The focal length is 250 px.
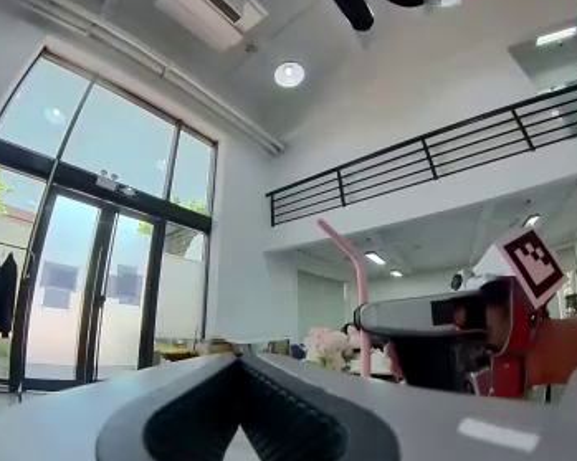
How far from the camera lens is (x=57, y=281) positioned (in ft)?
6.62

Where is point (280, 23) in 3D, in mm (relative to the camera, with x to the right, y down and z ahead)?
(-4, -3765, 3834)

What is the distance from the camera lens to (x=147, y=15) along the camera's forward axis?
9.880 feet

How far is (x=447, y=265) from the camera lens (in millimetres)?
6958

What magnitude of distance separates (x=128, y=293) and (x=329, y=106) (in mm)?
5075

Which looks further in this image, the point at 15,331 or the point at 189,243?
the point at 189,243

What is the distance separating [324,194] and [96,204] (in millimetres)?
3715

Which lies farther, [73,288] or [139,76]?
[139,76]

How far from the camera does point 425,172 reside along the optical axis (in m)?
3.75

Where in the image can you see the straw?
(361, 289)

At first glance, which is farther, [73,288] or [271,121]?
[271,121]

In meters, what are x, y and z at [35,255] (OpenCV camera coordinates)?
(-2.677, 0.266, 1.839)

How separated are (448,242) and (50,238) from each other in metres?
6.94

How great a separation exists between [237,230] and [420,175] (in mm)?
3173

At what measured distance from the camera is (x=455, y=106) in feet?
11.90

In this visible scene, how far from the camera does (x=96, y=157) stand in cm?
268.5

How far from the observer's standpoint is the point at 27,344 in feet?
5.18

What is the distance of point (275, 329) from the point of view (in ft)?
15.42
